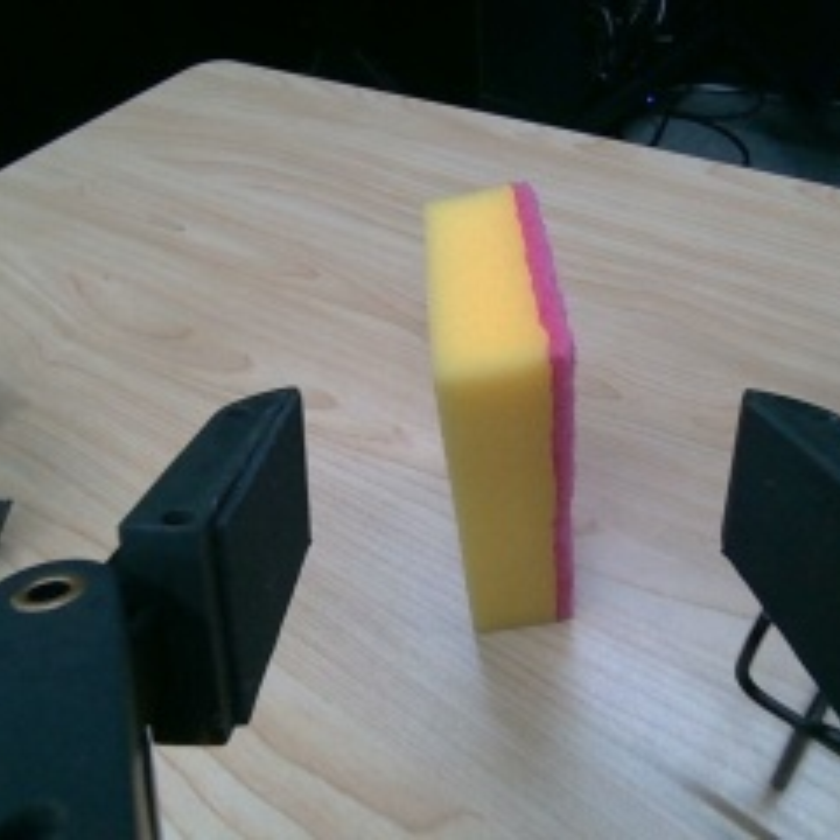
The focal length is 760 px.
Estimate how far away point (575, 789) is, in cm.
19.8
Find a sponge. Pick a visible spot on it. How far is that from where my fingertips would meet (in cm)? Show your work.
Where the fingertips would meet: pixel (517, 464), depth ≈ 11.2 cm
Sponge: pixel (498, 313), depth ≈ 16.1 cm
Ahead = object depth − fingertip depth = 16.1 − 11.2 = 4.9 cm
Right of the fingertips ≈ 0.0 cm
Down from the fingertips ≈ -2.9 cm
Distance = √(ahead² + right² + down²) = √(4.9² + 0.0² + (-2.9)²) = 5.7 cm
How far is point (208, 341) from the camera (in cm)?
34.6
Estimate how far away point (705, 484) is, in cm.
25.9
